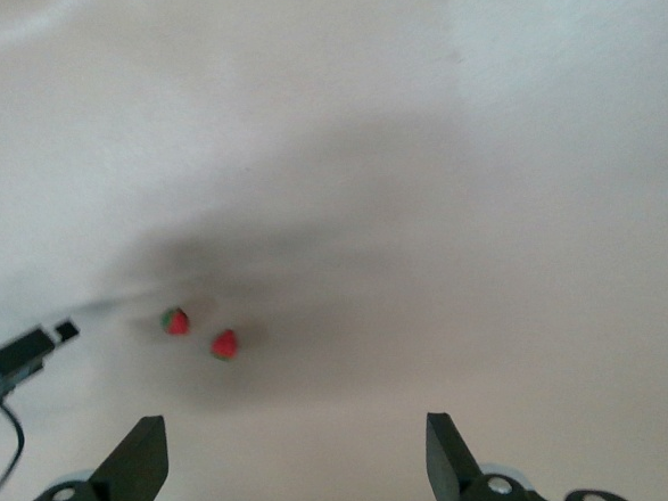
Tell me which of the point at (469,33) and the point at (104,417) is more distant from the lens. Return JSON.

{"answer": "point at (104,417)"}

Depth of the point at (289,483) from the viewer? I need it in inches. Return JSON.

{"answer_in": 24.7}

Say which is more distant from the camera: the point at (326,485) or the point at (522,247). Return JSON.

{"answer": "point at (326,485)"}

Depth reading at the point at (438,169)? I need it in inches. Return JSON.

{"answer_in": 17.0}

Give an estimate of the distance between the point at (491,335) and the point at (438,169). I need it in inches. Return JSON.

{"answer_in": 7.5}

